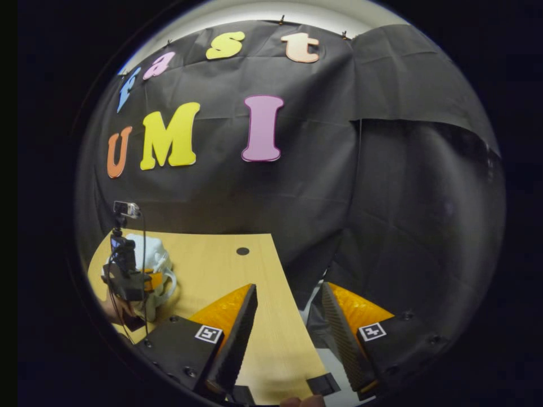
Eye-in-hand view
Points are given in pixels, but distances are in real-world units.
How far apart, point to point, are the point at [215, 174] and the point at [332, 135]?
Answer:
22.3 inches
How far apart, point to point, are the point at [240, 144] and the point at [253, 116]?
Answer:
5.9 inches
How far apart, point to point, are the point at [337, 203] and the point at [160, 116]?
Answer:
39.1 inches
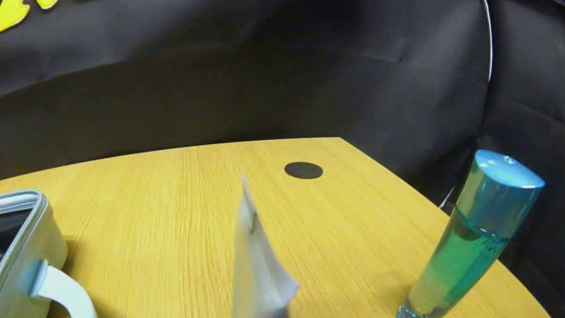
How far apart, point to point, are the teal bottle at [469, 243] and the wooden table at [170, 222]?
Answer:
9.6 inches
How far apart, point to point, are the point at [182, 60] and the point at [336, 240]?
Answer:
13.5 inches
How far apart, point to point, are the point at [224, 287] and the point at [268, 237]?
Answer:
2.8 inches
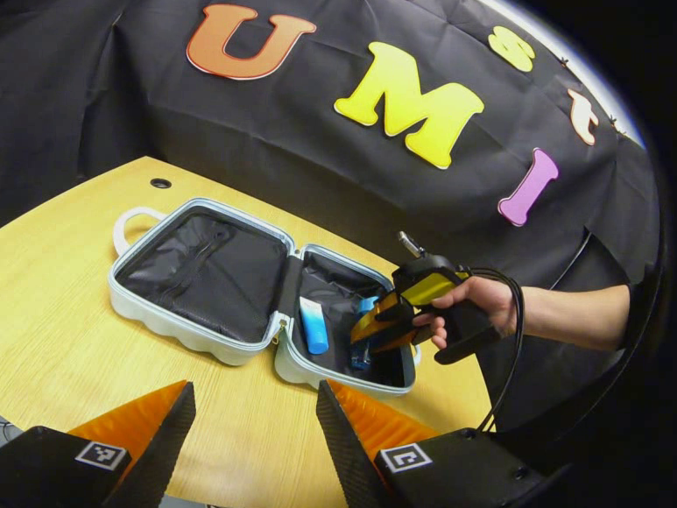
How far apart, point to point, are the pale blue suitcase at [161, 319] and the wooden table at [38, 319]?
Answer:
6.2 inches
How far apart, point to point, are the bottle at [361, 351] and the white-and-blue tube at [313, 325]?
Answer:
3.3 inches
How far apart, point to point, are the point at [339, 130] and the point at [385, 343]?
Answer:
21.0 inches
